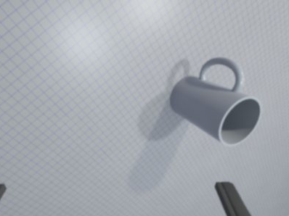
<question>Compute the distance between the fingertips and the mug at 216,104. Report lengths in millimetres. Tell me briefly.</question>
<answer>roughly 203 millimeters</answer>
